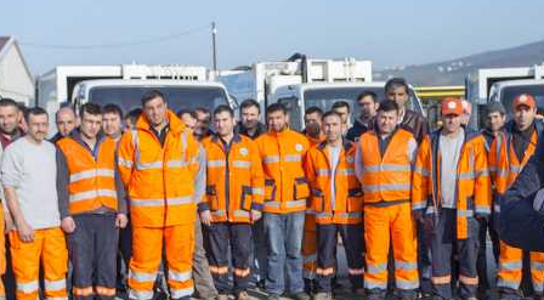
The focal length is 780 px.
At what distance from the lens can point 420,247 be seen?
7342 mm

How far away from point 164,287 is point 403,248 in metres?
2.54

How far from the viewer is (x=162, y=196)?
6.81m

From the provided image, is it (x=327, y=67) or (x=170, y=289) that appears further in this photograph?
(x=327, y=67)

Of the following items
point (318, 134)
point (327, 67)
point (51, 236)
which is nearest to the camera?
point (51, 236)

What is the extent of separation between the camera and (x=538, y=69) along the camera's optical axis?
12406 millimetres

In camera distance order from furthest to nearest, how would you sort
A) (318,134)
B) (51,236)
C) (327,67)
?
1. (327,67)
2. (318,134)
3. (51,236)

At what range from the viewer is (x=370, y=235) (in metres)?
7.14

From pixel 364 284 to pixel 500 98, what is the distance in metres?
4.69

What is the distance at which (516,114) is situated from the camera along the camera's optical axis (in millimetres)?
7102

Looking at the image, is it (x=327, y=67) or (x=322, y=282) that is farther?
(x=327, y=67)

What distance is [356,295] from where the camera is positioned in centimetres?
763

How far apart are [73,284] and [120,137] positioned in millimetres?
1362

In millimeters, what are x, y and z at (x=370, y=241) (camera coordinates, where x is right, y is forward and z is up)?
(916, 7139, -843)

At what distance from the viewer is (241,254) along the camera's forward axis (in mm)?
7565

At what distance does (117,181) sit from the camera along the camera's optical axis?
22.7ft

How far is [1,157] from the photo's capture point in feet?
21.7

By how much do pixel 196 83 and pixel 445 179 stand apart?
451cm

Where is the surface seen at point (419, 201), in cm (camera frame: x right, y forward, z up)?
(136, 708, -47)

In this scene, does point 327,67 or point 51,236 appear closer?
point 51,236

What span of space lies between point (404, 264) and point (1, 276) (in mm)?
3569

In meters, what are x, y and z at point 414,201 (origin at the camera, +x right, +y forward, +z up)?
(1.32, 7.10, -0.47)

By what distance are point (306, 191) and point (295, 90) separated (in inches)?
165
